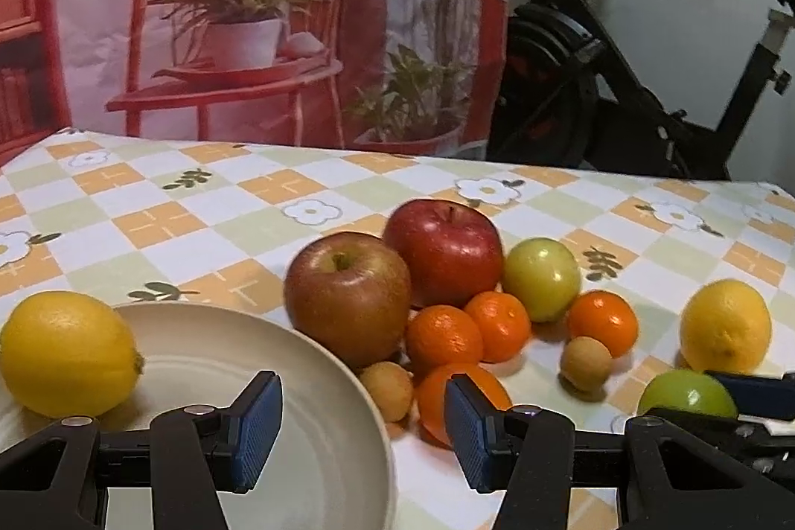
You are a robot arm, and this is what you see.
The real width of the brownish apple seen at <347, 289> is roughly 6.4 centimeters.
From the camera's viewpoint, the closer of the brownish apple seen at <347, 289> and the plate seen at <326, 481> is the plate.
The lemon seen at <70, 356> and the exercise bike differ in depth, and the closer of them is the lemon.
